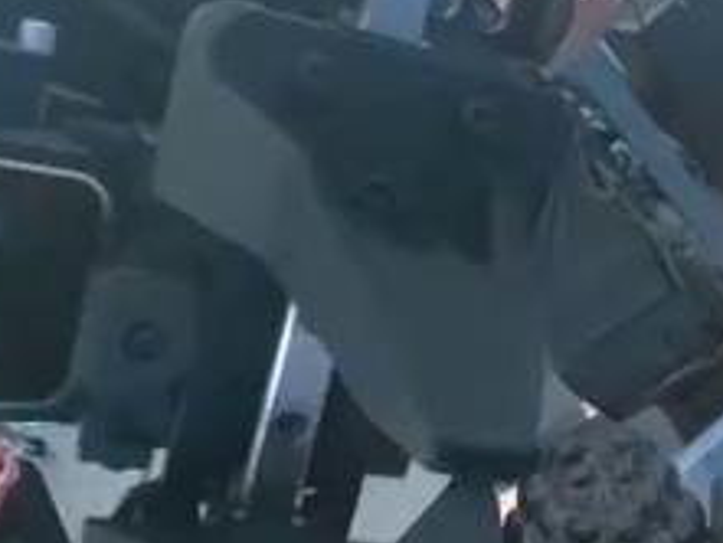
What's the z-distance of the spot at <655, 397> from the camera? 0.483m, roughly.
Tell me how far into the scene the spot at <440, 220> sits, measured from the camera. The spot at <440, 220> sits about 0.143m away.
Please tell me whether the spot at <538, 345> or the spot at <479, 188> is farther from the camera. The spot at <479, 188> is further.
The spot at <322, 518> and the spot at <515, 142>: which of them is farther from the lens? It would be the spot at <322, 518>.
